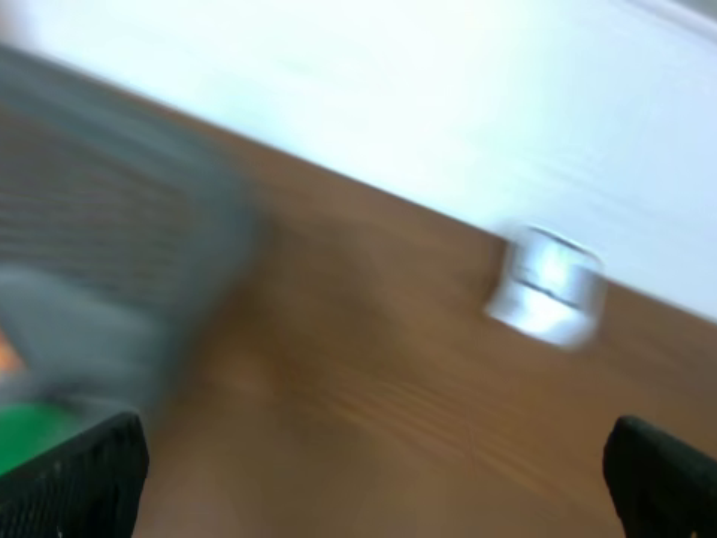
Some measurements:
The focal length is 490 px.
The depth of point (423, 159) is 66 cm.
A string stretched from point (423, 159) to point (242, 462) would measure 44 cm.
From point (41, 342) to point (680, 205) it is 76 cm.
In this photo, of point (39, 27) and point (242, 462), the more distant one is point (39, 27).
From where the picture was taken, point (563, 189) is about 65 cm away.
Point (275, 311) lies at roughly 58 cm from the camera.
